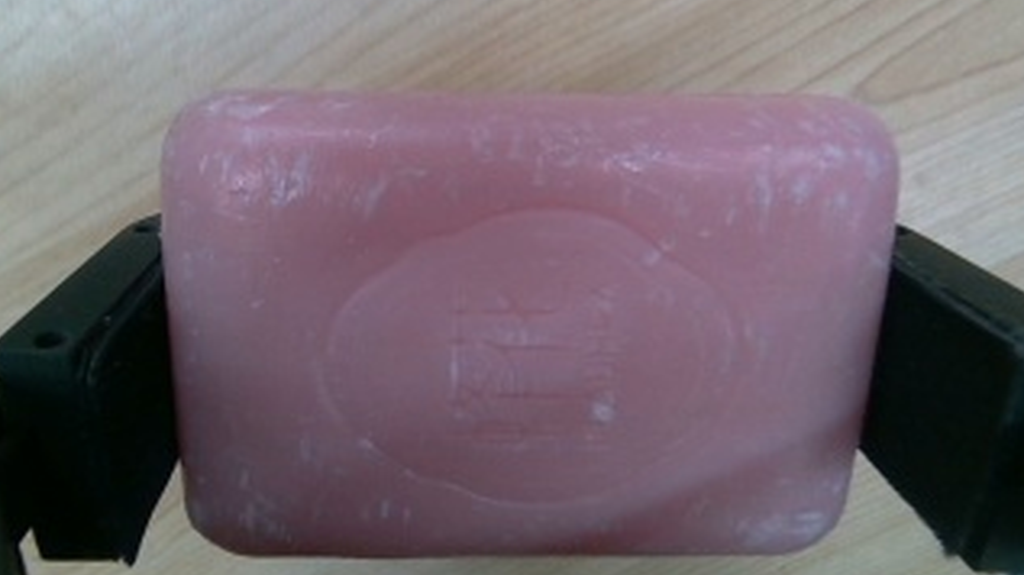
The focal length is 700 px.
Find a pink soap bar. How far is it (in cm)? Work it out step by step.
Pixel: (524, 298)
Endpoints: (172, 324), (877, 324)
Apparent size = 877 - 172 = 705 px
True size ~ 7.1 cm
Distance = focal length * true size / apparent size = 700 * 7.1 / 705 = 7.0 cm
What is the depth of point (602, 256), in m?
0.07
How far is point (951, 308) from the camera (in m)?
0.07
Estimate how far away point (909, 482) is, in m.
0.07
